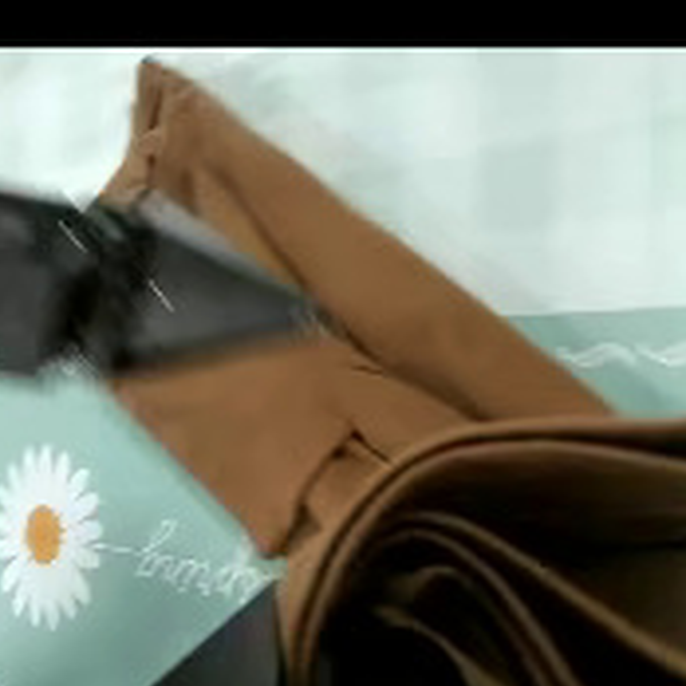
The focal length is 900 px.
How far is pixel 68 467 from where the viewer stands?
1.927 feet

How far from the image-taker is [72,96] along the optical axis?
625 mm

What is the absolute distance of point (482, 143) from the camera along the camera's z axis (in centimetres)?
43.8

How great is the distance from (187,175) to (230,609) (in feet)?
0.82

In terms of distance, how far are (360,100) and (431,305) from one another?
126 mm

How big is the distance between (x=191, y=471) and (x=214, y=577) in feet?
0.20

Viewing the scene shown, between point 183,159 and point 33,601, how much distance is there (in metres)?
0.31

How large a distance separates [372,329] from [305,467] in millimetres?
79

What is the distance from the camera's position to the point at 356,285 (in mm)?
449

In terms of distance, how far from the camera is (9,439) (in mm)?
628

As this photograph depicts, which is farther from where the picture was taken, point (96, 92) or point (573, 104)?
point (96, 92)

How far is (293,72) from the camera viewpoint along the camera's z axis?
513mm

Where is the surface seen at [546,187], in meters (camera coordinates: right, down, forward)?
(0.090, -0.069, 0.418)

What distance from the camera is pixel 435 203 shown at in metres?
0.45

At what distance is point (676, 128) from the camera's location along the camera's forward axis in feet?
1.27

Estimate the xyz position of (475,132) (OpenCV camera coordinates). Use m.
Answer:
(0.062, -0.099, 0.442)

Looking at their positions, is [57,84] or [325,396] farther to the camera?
[57,84]

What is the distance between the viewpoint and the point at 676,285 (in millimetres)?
378

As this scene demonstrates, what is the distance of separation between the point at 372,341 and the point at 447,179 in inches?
3.36

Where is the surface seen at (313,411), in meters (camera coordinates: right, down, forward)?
(-0.015, 0.035, 0.462)
